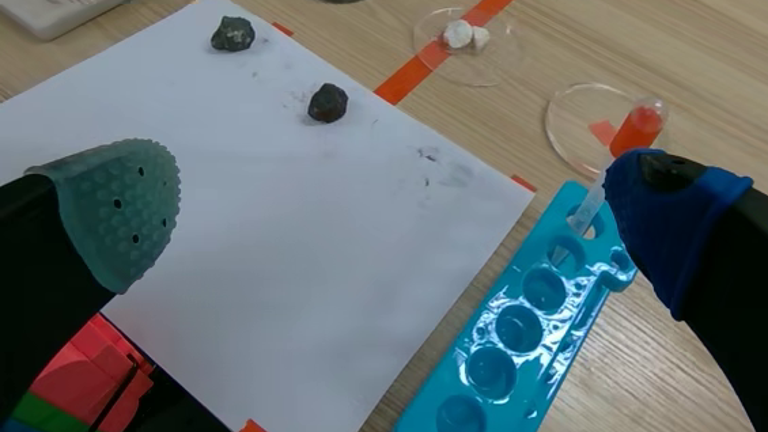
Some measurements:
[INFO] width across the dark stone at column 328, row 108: 24 mm
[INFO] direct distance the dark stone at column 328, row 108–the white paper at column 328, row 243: 94 mm
